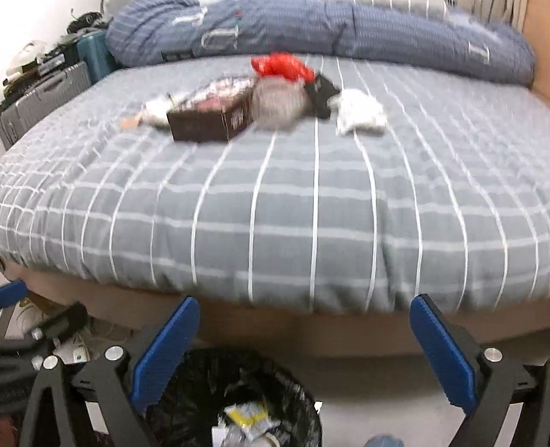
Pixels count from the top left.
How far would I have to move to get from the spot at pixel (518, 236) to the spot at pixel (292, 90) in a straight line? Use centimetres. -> 31.4cm.
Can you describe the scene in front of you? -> You are facing a bed with a grey sheet patterned with white lines, and a few small items are grouped on top, including a dark box and something bright red. A rolled-up dark bundle lies along the far side, and luggage stands off to the left. Below the bed's edge there is a bin with a black liner on the floor.
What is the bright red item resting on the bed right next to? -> The dark brown box and a pale, see-through item
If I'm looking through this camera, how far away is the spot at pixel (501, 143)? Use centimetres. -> 30.9cm.
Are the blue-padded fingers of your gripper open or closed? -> They are open, with a wide gap between them.
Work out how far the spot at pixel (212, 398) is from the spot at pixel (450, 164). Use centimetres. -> 57.3cm.
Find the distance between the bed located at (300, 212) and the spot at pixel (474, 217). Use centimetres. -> 16.8cm.
